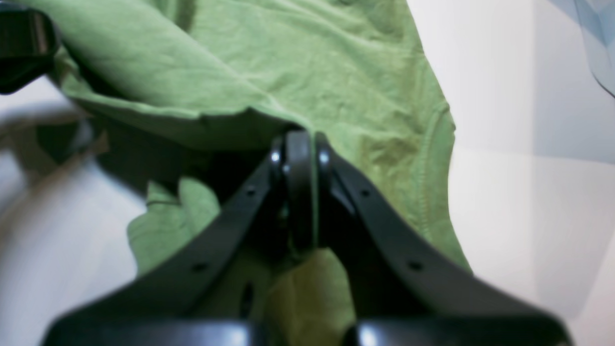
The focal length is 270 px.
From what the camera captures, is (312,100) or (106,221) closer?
(106,221)

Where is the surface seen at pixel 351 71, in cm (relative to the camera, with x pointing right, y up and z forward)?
(3.8, 8.7, 23.4)

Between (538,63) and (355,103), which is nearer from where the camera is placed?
(355,103)

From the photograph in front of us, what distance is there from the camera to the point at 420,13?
29.4cm

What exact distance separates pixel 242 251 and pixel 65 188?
0.494ft

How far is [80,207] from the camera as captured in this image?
0.506 ft

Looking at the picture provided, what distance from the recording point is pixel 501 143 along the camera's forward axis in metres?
0.272

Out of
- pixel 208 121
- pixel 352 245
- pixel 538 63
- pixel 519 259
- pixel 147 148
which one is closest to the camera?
pixel 352 245

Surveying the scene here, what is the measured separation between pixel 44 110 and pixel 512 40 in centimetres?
46.4

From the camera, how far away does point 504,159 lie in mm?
267

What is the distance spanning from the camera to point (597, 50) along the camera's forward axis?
1.302ft

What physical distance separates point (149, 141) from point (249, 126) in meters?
0.085

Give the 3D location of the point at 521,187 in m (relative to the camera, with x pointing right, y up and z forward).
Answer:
(0.208, -0.014, 0.262)

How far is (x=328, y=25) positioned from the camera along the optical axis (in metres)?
0.234

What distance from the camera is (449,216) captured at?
0.214m

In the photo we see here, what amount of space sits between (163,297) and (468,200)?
0.252 metres

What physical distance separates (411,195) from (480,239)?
0.077m

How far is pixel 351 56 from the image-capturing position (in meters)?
0.238

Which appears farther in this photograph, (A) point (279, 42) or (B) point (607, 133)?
(B) point (607, 133)

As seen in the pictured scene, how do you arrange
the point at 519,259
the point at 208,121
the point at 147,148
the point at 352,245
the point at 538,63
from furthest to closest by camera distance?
1. the point at 538,63
2. the point at 519,259
3. the point at 147,148
4. the point at 208,121
5. the point at 352,245

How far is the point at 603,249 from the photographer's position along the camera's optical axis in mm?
271

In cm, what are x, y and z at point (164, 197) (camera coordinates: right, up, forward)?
(-7.9, -1.3, 15.1)

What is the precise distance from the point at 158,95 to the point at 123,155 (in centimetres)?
6.0
